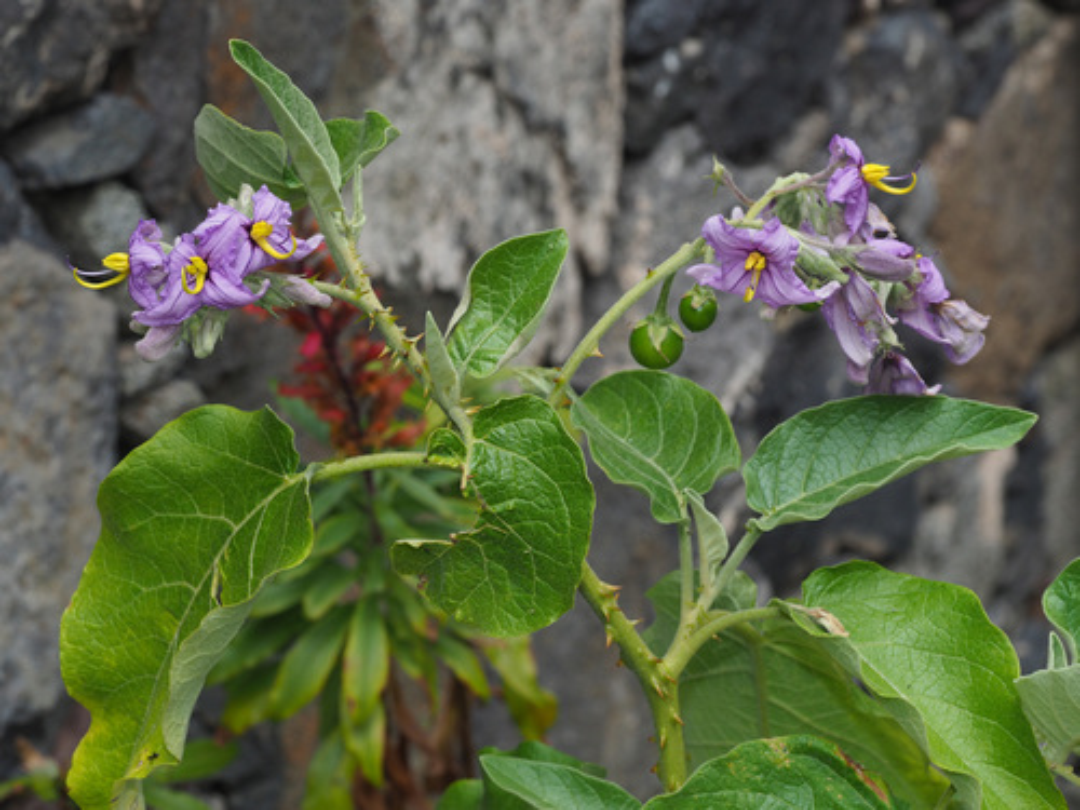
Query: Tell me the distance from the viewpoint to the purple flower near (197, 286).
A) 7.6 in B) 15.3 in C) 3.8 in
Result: B)
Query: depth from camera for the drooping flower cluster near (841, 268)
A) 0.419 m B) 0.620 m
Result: A)
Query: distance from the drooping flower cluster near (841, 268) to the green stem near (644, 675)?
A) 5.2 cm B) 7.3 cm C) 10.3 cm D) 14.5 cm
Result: C)
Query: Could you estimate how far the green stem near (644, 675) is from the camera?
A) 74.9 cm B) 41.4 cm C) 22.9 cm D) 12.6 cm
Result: B)
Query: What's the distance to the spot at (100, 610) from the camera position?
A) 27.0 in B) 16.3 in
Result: B)
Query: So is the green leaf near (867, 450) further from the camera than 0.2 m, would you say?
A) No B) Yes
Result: B)
